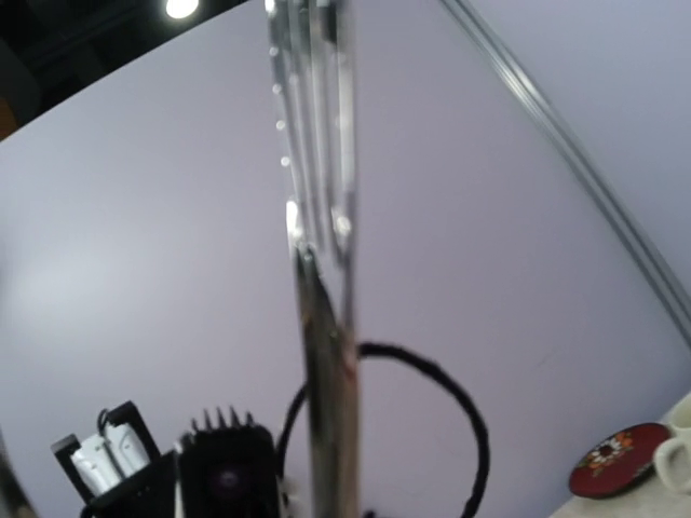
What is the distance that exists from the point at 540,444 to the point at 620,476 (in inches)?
5.33

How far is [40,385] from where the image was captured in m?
0.730

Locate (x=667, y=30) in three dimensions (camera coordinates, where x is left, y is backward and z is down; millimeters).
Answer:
(-398, -582, -278)

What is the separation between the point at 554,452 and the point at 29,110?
8.258 ft

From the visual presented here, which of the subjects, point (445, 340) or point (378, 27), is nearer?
point (445, 340)

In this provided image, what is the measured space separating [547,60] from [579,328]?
0.426 metres

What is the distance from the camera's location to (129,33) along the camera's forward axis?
2.689m

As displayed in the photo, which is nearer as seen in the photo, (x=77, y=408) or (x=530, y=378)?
(x=77, y=408)

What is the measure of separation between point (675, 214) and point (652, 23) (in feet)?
0.967

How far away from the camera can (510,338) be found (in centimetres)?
81.3

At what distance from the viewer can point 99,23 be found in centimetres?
244.0

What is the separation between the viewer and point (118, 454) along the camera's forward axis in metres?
0.447

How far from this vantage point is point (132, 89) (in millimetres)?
826

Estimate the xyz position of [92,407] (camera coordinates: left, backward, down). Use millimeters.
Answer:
(353, -732, 211)

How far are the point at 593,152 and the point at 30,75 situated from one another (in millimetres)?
2526

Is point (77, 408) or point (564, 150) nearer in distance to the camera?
point (77, 408)

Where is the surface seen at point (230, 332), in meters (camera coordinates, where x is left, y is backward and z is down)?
(0.156, -0.771, 0.104)

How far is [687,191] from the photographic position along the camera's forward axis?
70.1 centimetres

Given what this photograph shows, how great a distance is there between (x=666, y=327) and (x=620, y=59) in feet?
1.482

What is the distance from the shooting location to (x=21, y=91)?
223.2 centimetres

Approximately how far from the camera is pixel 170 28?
271.6cm
